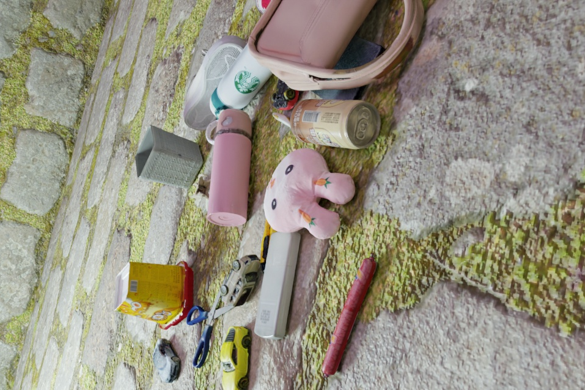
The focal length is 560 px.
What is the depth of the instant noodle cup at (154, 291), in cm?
105.5
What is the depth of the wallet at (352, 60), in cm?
76.3
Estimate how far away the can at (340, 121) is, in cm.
70.7
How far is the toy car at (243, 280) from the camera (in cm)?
84.8
